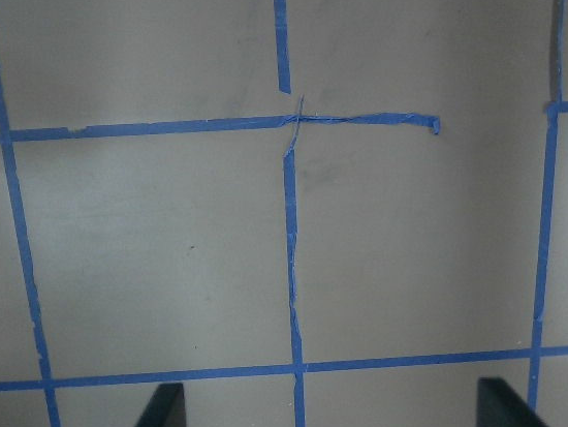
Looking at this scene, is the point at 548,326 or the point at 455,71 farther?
the point at 548,326

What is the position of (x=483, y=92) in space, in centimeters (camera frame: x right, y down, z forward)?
(17.5, -10.6, 41.9)

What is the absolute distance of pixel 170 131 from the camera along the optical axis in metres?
0.420

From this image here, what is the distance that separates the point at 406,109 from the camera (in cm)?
42.0

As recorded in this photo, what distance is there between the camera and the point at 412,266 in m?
0.452

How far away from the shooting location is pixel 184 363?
0.468 meters

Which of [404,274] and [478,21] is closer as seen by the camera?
[478,21]

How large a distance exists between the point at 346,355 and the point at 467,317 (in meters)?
0.123

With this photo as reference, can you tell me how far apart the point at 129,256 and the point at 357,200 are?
21.6 cm

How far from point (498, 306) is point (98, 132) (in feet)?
1.330

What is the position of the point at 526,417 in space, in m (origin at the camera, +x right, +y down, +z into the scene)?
(0.061, 0.051, 0.118)

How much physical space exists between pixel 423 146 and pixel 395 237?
0.087 metres

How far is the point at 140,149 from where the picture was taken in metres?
0.423

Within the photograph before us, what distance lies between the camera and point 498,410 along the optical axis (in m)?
0.128

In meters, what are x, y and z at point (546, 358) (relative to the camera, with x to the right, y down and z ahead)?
(0.264, 0.146, 0.475)

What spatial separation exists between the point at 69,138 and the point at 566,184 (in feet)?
1.473

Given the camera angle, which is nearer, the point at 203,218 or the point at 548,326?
the point at 203,218

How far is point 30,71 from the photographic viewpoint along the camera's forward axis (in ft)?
1.337

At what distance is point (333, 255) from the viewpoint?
0.448m

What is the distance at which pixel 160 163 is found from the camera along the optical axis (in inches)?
16.78

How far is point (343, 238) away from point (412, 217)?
0.067m
